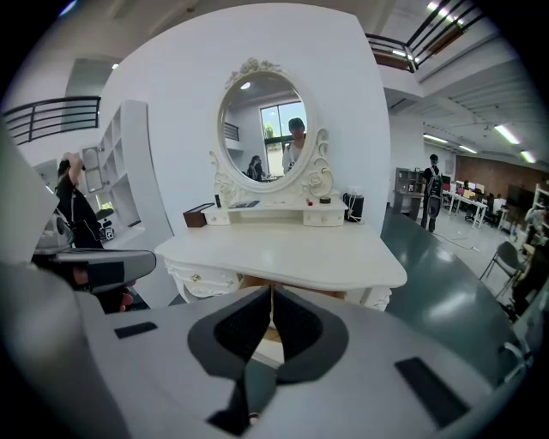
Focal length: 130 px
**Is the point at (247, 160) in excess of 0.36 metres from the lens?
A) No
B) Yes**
B

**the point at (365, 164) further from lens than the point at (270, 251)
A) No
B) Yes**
B

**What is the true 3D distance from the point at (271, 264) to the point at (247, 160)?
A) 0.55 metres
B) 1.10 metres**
A

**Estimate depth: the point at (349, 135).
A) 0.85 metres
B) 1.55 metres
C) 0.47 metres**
C

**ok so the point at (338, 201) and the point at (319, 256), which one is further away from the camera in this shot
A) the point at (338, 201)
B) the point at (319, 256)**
A

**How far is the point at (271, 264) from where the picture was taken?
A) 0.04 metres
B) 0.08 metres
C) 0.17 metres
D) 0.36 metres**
D

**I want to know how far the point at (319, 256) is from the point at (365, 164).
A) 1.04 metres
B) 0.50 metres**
B

